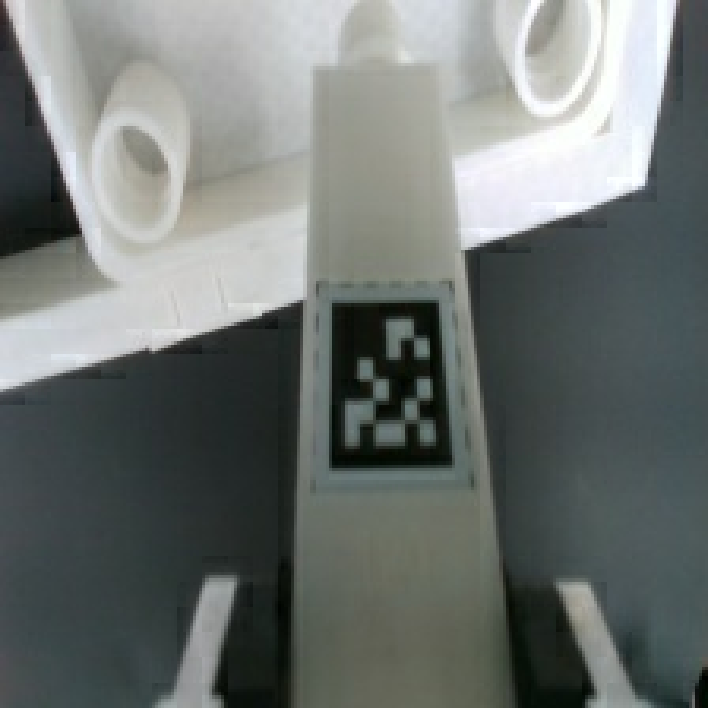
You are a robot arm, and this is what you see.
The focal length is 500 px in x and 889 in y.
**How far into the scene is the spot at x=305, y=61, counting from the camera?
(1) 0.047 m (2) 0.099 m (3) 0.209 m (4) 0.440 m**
3

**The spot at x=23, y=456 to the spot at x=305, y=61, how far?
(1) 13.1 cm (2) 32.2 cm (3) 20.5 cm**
3

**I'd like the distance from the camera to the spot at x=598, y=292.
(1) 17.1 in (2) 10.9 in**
2

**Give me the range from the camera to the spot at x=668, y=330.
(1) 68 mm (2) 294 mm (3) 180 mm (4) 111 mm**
2

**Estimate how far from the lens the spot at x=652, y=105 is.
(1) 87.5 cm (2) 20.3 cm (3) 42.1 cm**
2

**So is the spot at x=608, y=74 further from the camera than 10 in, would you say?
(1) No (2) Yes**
1

